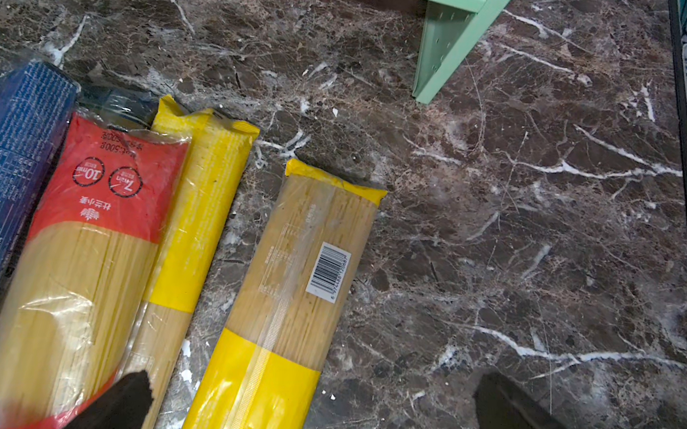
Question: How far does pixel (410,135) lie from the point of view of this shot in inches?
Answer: 12.9 in

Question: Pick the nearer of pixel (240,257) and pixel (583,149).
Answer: pixel (240,257)

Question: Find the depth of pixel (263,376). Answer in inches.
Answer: 9.2 in

